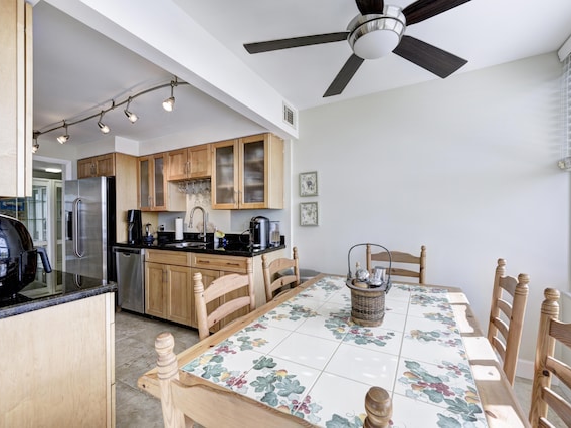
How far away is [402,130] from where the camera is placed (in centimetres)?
259

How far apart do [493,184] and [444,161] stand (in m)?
0.42

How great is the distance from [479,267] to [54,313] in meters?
2.96

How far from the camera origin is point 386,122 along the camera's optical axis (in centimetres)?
265

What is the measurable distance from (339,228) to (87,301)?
7.52ft

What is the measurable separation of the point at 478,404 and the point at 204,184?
3415mm

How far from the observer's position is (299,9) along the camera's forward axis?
157 cm

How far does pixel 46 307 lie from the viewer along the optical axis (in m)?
1.05

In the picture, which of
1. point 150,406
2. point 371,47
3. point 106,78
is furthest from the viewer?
point 106,78

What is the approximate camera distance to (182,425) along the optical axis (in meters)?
0.57

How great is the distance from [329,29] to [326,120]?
47.5 inches

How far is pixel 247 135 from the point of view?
9.89 ft

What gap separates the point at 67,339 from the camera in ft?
3.63

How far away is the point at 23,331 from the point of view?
98 cm

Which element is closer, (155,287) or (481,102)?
(481,102)

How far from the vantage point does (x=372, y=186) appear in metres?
2.72

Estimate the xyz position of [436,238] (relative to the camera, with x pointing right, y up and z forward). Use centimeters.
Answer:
(140, -23, 248)

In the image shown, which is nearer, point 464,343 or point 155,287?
point 464,343

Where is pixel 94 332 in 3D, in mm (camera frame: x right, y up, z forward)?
(-912, -564, 1200)

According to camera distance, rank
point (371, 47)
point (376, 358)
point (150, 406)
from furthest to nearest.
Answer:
point (150, 406)
point (371, 47)
point (376, 358)

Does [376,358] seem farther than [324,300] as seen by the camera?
No

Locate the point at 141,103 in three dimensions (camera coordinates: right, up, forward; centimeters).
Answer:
(-150, 114, 263)

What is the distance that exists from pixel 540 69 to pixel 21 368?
370cm
